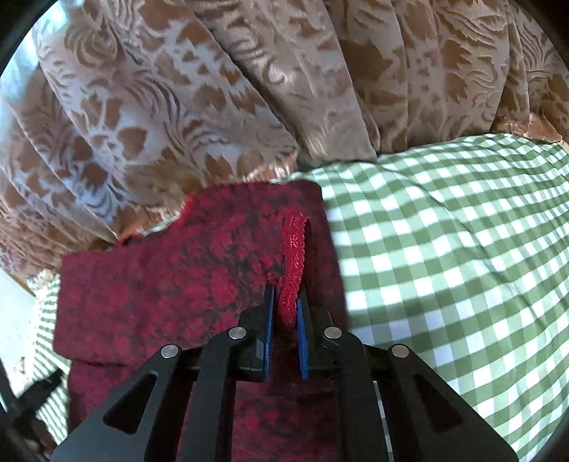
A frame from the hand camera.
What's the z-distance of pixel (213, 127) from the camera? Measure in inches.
~9.7 in
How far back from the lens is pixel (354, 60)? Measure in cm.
~14.0 cm
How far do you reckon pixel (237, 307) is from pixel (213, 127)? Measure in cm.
~22.4 cm
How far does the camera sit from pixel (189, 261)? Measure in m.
~0.185 m
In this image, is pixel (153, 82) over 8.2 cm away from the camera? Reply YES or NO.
YES
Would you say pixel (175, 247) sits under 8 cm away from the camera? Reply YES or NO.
NO
